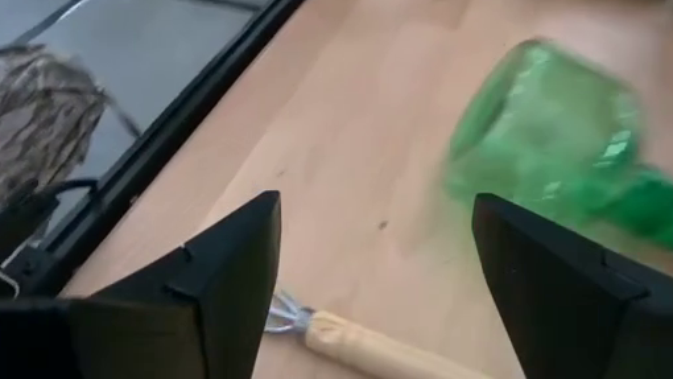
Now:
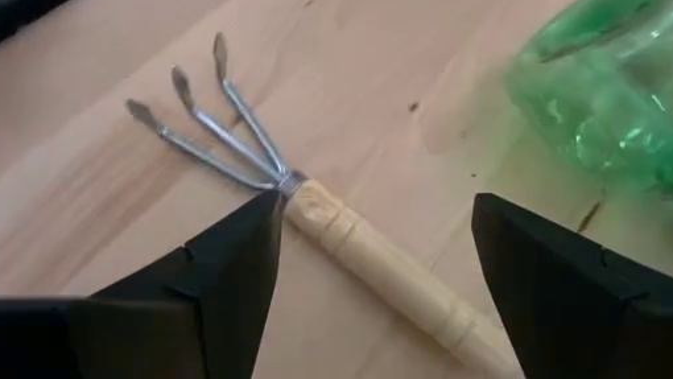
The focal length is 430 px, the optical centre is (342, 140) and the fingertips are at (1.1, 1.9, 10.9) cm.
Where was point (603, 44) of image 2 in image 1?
[489, 132]
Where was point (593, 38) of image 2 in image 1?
[482, 133]
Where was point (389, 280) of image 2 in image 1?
[402, 371]
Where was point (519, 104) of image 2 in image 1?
[458, 198]
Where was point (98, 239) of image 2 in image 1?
out of view
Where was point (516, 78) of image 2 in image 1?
[448, 179]
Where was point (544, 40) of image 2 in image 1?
[458, 141]
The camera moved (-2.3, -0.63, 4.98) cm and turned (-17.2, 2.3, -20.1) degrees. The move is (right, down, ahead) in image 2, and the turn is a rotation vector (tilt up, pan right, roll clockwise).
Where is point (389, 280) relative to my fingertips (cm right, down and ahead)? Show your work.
Same point in image 1: (402, 371)
Lens distortion: small
Corrected for the turn = (402, 371) rotated by (17.2, -2.3, 20.1) degrees = (326, 229)
Shift in x = 326 - 389 = -63 px
Pixels from centre = 326 - 342 = -16 px
Depth = (focal length · move right - pixels from centre · move ahead) / shift = (430 · (-2.3) - (-16) · 4.98) / (-63) = (-989 - (-79.68)) / (-63) = -909.32 / (-63) = 14.4 cm
Right of the camera = (x - centre x) · depth / focal length = (389 - 342) · 14.4 / 430 = 1.6 cm
Down from the camera = (y - centre y) · depth / focal length = (280 - 140) · 14.4 / 430 = 4.7 cm
From the fingertips = (right, down, depth) - fingertips = (1.6, 4.7, 14.4) - (1.1, 1.9, 10.9) = (0.5, 2.8, 3.5) cm
Would the fingertips close on that exact spot? no
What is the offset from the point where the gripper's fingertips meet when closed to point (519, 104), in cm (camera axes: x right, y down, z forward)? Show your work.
Same point in image 1: (458, 198)
Lens distortion: small
Corrected for the turn = (458, 198) rotated by (17.2, -2.3, 20.1) degrees = (435, 104)
Shift in x = 435 - 519 = -84 px
Pixels from centre = 435 - 342 = 93 px
Depth = (focal length · move right - pixels from centre · move ahead) / shift = (430 · (-2.3) - 93 · 4.98) / (-84) = (-989 - 463.14) / (-84) = -1452.14 / (-84) = 17.3 cm
Right of the camera = (x - centre x) · depth / focal length = (519 - 342) · 17.3 / 430 = 7.1 cm
Down from the camera = (y - centre y) · depth / focal length = (104 - 140) · 17.3 / 430 = -1.4 cm
From the fingertips = (right, down, depth) - fingertips = (7.1, -1.4, 17.3) - (1.1, 1.9, 10.9) = (6.0, -3.3, 6.4) cm
Would the fingertips close on that exact spot? no
